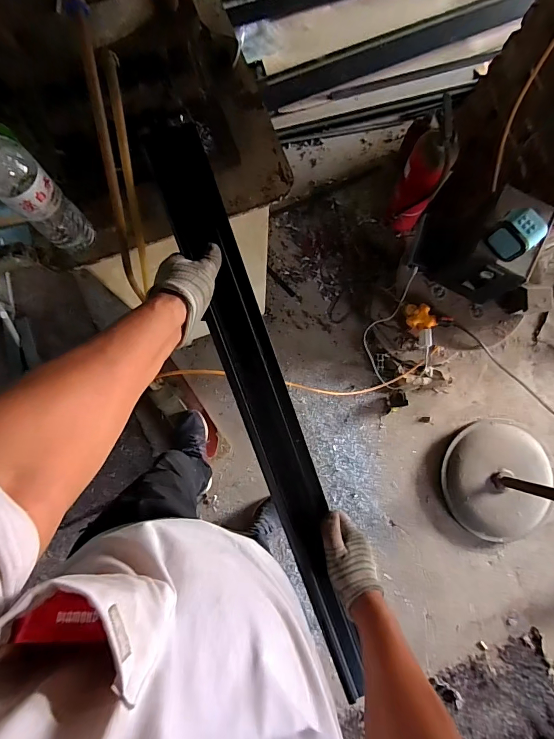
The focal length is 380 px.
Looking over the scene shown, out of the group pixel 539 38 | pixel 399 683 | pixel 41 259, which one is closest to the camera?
pixel 399 683

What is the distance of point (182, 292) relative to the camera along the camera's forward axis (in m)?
0.41

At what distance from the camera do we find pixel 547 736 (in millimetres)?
1315

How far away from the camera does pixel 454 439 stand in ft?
4.55

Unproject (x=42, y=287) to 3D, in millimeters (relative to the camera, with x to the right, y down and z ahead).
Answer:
(-822, -286, 1346)

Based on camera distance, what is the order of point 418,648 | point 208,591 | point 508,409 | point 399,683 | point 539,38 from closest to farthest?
point 208,591 < point 399,683 < point 539,38 < point 418,648 < point 508,409

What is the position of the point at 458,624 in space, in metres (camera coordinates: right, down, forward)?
(0.637, 0.896, 1.353)

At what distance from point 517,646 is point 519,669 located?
0.08m

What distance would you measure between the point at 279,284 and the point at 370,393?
53.0 centimetres

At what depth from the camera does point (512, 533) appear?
1364mm

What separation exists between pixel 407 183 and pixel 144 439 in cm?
123.7

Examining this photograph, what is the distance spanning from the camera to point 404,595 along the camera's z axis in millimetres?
1344

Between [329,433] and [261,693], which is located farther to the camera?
[329,433]

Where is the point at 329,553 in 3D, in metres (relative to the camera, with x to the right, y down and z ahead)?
(0.074, 0.261, 0.547)

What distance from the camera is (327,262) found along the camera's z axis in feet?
4.82

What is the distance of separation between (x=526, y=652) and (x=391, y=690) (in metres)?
1.38

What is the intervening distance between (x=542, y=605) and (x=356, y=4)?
2.50 metres

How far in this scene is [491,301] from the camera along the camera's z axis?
1.09 meters

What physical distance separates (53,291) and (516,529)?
1.84 meters

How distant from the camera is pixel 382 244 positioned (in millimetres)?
1461

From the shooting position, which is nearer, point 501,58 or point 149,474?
point 149,474

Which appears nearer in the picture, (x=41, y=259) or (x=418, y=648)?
(x=41, y=259)

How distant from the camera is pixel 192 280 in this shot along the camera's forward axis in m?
0.43
